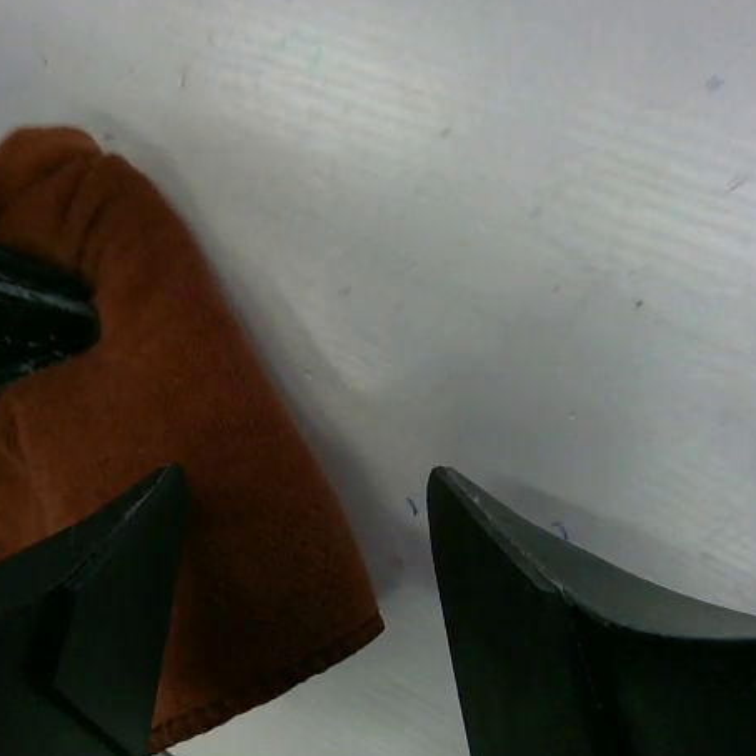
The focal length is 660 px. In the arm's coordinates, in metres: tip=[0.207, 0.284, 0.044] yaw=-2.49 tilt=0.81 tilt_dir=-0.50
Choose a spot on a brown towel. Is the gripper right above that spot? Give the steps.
Brown towel: pixel (273, 596)
Where the gripper would land: (333, 465)
Gap right in the image ≈ -0.007 m
Gap up in the image ≈ -0.027 m
Image right, in the arm's axes = (cos(yaw), sin(yaw)) = (cos(-2.49), sin(-2.49)) = (-0.795, -0.606)
Image up, in the arm's axes = (-sin(yaw), cos(yaw)) = (0.606, -0.795)
Move = gap right · image right + gap up · image up = -0.007 · (-0.795, -0.606) + (-0.027) · (0.606, -0.795) = (-0.011, 0.026) m
Target = tip + move = (0.207, 0.284) + (-0.011, 0.026) = (0.196, 0.310) m
Distance to move = √((-0.011)² + 0.026²) = 0.028 m
Lined up (within 0.02 m)? 0.028 ≥ 0.02, so no
